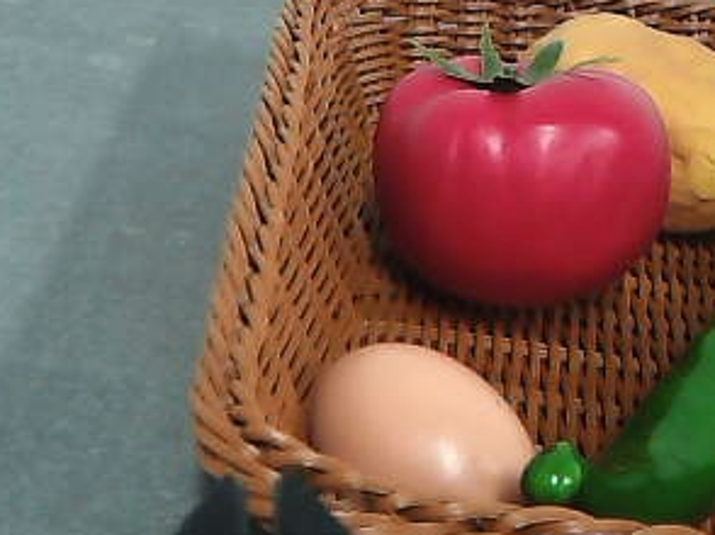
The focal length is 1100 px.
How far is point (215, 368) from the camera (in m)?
0.228
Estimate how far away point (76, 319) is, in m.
0.331
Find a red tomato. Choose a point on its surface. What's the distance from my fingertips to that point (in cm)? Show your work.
Where the fingertips would meet: pixel (270, 507), depth ≈ 12.3 cm
Red tomato: pixel (521, 198), depth ≈ 29.9 cm
Forward = object depth - fingertip depth = 29.9 - 12.3 = 17.6 cm
Right of the fingertips ≈ 6.9 cm
Down from the fingertips ≈ -4.2 cm
Total distance = √(forward² + right² + down²) = √(17.6² + 6.9² + (-4.2)²) = 19.4 cm
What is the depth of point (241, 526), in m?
0.109
